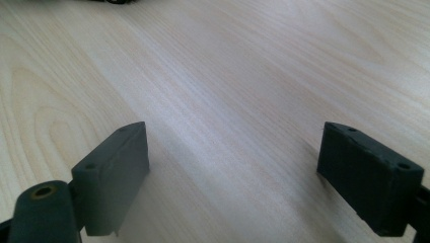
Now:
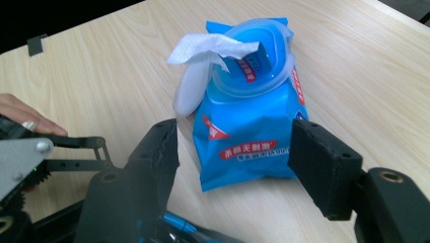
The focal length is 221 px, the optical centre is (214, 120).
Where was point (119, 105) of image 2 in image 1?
out of view
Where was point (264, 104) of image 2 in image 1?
out of view
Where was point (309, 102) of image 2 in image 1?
out of view
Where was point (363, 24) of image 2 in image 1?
out of view
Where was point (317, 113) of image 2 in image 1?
out of view
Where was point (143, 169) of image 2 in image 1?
on the gripper
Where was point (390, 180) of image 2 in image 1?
on the gripper
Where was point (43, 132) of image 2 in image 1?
out of view
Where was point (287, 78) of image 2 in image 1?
out of view
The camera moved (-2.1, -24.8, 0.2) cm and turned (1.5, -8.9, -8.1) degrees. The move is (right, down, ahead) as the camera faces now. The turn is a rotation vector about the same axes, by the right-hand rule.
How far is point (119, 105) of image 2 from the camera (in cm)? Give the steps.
Same point in image 1: out of view, so can't triangulate
Depth ≈ 28.6 cm
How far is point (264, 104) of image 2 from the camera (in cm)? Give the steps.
Same point in image 1: out of view, so can't triangulate
Depth ≈ 17.6 cm
